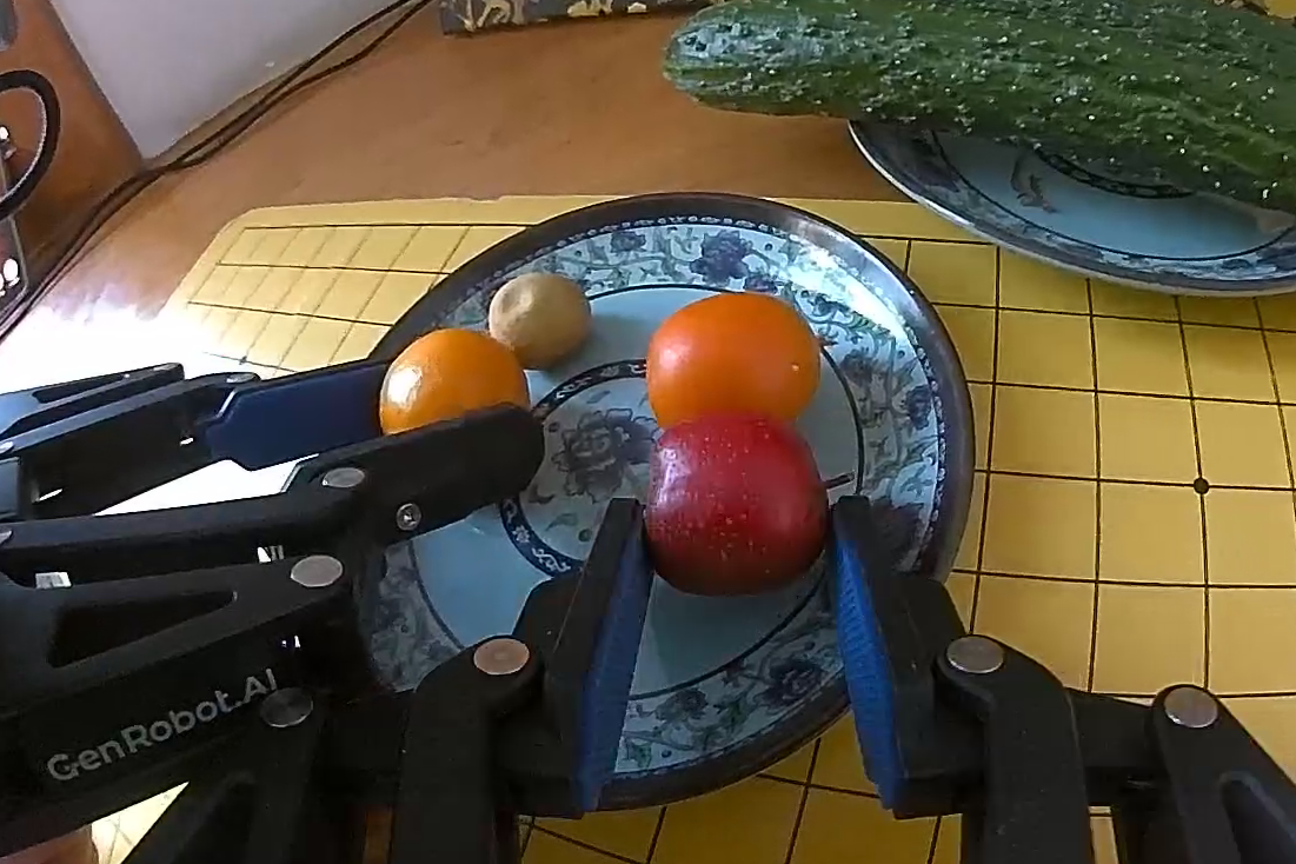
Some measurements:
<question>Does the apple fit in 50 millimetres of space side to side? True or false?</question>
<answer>True</answer>
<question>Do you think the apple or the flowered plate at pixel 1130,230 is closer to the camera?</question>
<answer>The apple</answer>
